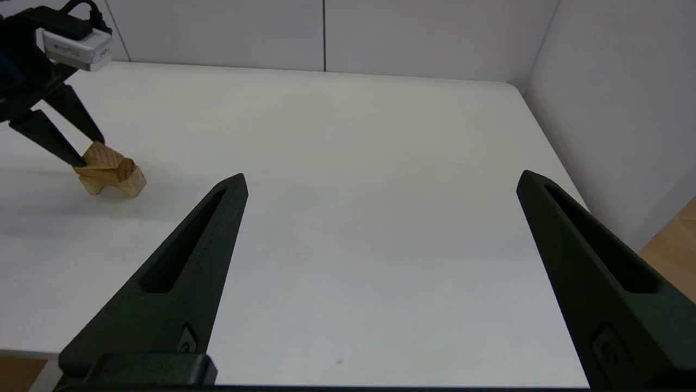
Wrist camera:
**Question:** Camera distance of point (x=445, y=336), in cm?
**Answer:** 31.1

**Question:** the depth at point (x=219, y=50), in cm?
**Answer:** 66.2

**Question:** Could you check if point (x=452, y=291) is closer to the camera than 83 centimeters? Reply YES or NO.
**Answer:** YES

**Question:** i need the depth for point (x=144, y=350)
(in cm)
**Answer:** 6.3

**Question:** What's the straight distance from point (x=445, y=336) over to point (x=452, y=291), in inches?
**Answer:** 2.0

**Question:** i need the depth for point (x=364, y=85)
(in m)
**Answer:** 0.670

